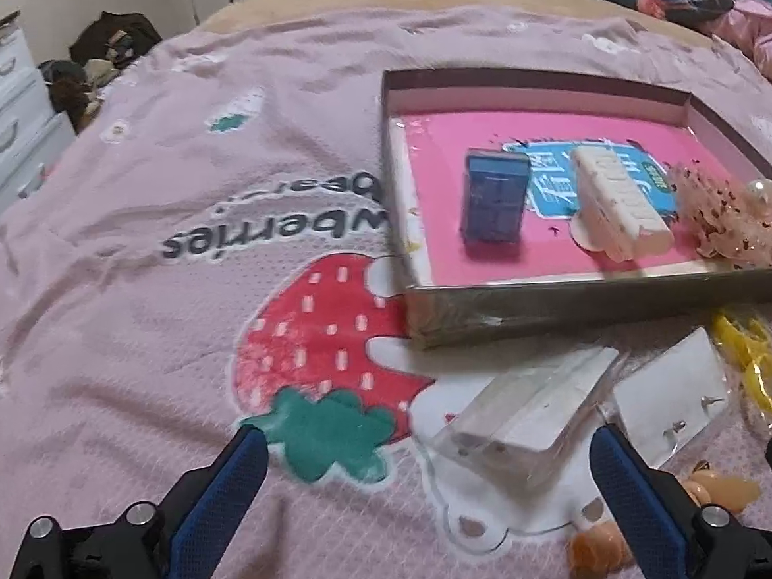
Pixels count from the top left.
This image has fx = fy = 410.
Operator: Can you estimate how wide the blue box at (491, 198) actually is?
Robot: Around 3.0 cm.
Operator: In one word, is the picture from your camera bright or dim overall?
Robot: Dim
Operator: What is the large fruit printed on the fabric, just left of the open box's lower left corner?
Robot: A red strawberry
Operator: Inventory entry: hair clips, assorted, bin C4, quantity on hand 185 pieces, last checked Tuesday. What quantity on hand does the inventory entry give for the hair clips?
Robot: 185 pieces
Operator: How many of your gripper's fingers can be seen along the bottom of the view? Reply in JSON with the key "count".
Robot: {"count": 2}
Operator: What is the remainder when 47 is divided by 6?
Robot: The remainder is 5
